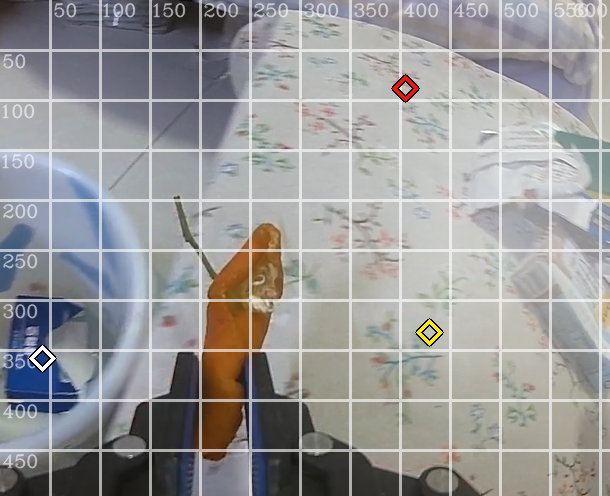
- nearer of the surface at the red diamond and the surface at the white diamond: the surface at the white diamond
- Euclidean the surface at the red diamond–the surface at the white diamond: 0.387 metres
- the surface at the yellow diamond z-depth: 0.215 metres
